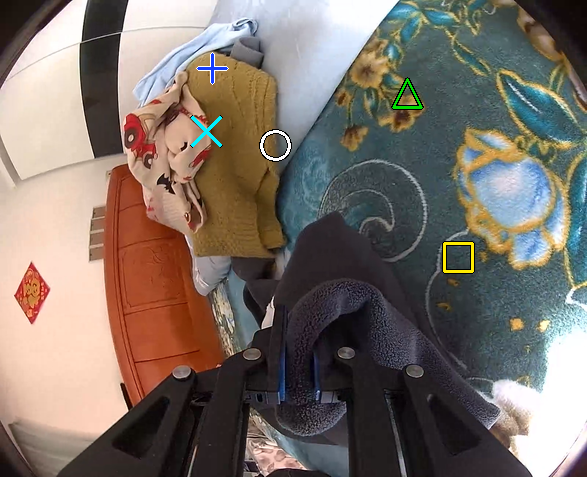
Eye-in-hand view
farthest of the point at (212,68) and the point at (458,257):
the point at (212,68)
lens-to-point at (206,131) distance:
0.223 metres
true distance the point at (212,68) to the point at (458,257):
0.302 metres
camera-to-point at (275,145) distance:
0.228 metres
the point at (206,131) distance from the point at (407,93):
0.212 metres
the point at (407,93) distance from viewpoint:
0.119 metres
